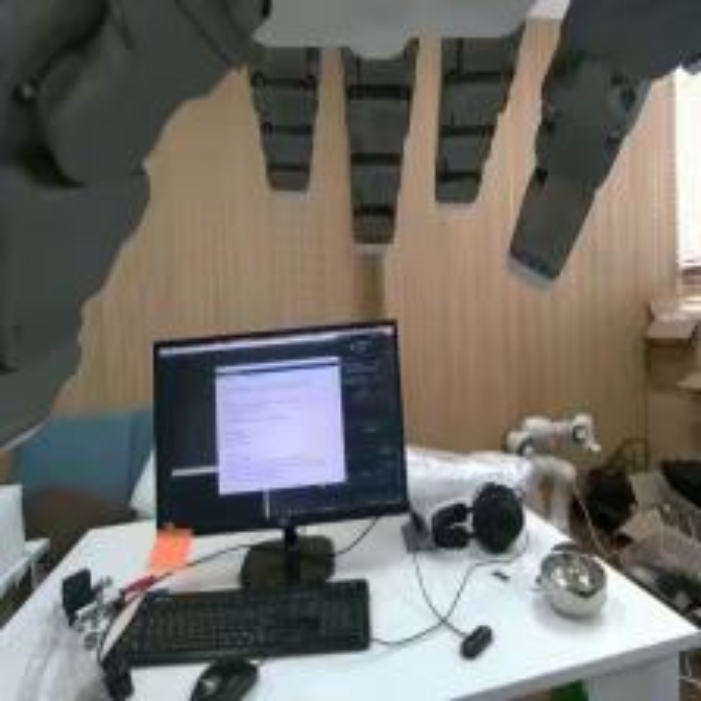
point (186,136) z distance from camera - 255.1 centimeters
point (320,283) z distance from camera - 273.3 centimeters
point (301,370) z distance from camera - 96.3 centimeters
